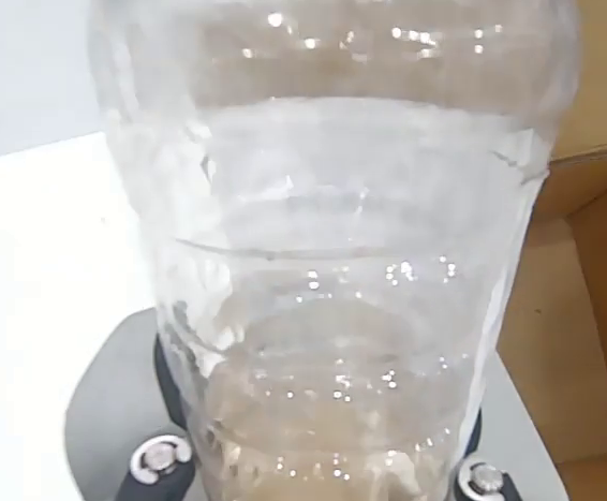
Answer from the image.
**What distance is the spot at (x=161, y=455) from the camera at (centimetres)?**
~9.0 centimetres.

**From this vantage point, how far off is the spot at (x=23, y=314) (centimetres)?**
~47.2 centimetres.

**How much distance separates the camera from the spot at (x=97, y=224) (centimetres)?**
~51.3 centimetres.

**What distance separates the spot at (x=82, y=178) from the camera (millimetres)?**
~529 millimetres.

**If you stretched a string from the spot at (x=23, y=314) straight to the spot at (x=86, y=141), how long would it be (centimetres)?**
~18.5 centimetres.

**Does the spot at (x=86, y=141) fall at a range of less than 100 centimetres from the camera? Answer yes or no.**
Yes.

